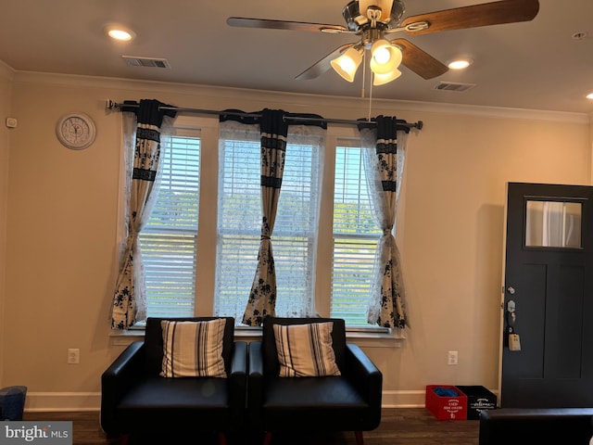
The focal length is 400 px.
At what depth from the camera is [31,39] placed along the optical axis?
2469 mm

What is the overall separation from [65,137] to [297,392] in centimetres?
260

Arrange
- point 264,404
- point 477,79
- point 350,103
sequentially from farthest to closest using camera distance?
point 350,103 → point 477,79 → point 264,404

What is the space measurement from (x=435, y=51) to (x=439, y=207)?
1445 millimetres

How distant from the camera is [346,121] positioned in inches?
131

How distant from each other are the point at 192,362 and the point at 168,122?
1.85 m

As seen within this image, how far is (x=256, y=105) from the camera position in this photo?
3312mm

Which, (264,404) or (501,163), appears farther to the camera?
(501,163)

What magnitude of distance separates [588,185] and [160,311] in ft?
12.6

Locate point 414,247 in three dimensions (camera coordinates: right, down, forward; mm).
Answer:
(1028, 214, 3465)

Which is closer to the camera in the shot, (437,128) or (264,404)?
(264,404)

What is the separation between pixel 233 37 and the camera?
2.36m

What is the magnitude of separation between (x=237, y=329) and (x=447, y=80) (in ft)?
8.29

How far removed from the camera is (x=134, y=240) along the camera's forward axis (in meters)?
3.10

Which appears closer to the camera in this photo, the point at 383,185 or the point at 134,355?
the point at 134,355

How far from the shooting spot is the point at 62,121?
10.3 feet

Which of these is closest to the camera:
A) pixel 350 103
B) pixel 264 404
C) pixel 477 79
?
pixel 264 404

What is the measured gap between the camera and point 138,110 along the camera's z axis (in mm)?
3119

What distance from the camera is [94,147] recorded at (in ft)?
10.4

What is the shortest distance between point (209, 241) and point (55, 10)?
1.82 m

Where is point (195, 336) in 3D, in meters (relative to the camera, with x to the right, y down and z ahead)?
(-0.72, 0.82, 2.86)

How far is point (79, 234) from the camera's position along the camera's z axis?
3.16 metres

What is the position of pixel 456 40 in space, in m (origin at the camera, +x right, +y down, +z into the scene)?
(0.92, -1.04, 2.28)
